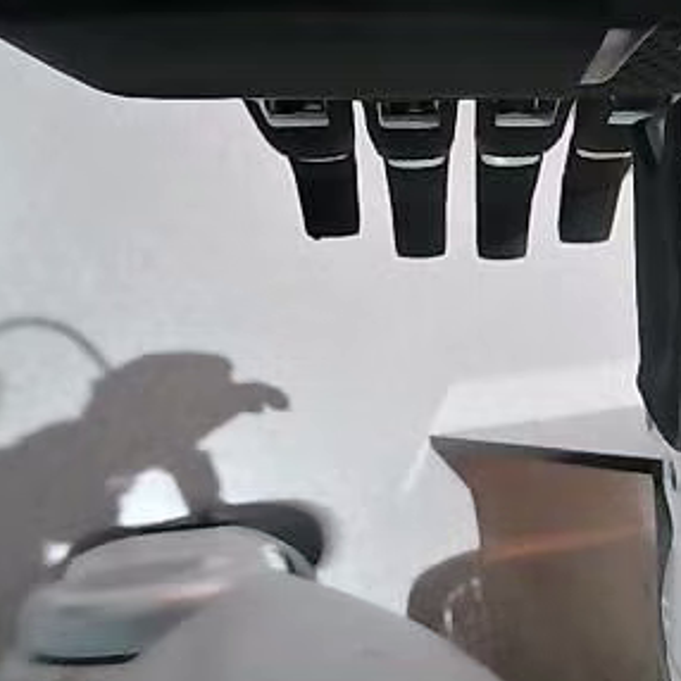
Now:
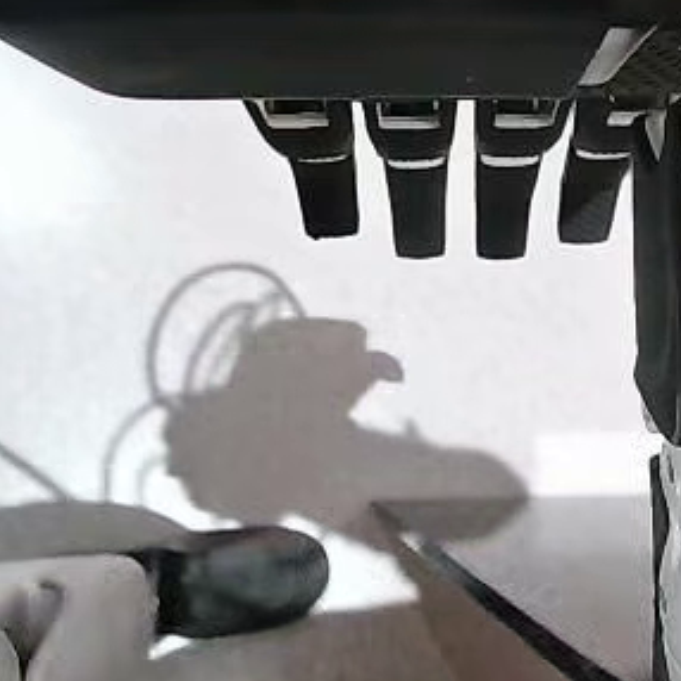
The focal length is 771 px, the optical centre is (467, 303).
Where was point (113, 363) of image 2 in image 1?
[274, 318]
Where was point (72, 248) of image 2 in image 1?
[224, 229]
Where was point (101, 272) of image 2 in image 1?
[250, 247]
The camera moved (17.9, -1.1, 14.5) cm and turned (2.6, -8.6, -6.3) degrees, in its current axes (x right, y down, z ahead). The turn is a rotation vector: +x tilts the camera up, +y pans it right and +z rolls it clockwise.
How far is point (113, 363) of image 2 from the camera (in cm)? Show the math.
Match in image 1: (274, 318)
Lens distortion: small
Without the rotation = (274, 318) rotated by (-2.6, 8.6, 6.3) degrees = (391, 338)
Parallax in x = 391 − 113 = 278 px
Pixels from centre = 391 − 467 = -76 px
Depth = (focal length × move right − pixels from centre × move ahead) ÷ parallax = (771 × 17.9 − (-76) × 14.5) ÷ 278 = (13800.9 − (-1102)) ÷ 278 = 14902.9 ÷ 278 = 53.6 cm
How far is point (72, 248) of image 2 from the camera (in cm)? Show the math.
Match in image 1: (224, 229)
Lens distortion: small
Without the rotation = (224, 229) rotated by (-2.6, 8.6, 6.3) degrees = (354, 247)
Parallax in x = 354 − 72 = 282 px
Pixels from centre = 354 − 467 = -113 px
Depth = (focal length × move right − pixels from centre × move ahead) ÷ parallax = (771 × 17.9 − (-113) × 14.5) ÷ 282 = (13800.9 − (-1638.5)) ÷ 282 = 15439.4 ÷ 282 = 54.7 cm
